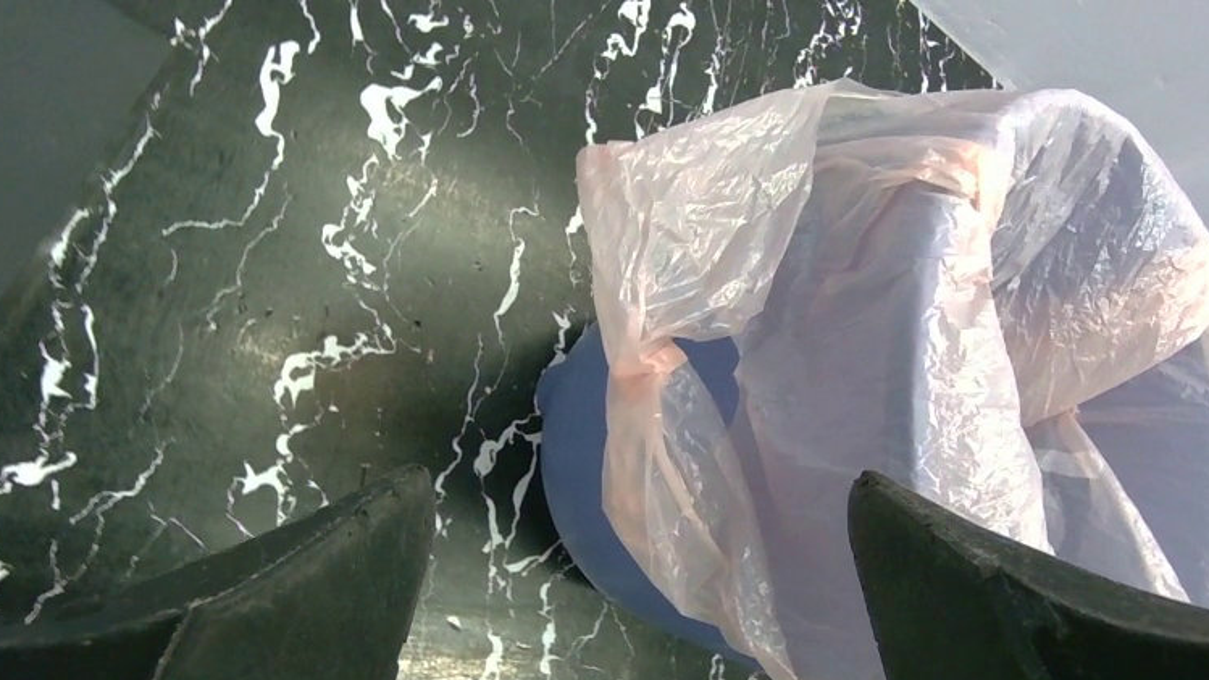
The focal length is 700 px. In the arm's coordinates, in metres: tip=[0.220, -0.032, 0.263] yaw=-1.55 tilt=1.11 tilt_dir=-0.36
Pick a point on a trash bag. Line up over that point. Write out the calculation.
Trash bag: at (940, 251)
Going straight down, the gripper lands at: (350, 471)
Gap right in the image ~ 0.074 m
Gap up in the image ~ 0.057 m
Image right, in the arm's axes = (cos(yaw), sin(yaw)) = (cos(-1.55), sin(-1.55)) = (0.021, -1.000)
Image up, in the arm's axes = (-sin(yaw), cos(yaw)) = (1.000, 0.021)
Move = gap right * image right + gap up * image up = 0.074 * (0.021, -1.000) + 0.057 * (1.000, 0.021) = (0.059, -0.073) m
Target = tip + move = (0.220, -0.032) + (0.059, -0.073) = (0.279, -0.105) m
Distance to move = sqrt(0.059**2 + (-0.073)**2) = 0.094 m
Lined up already (within 0.02 m)? 0.094 >= 0.02, so no
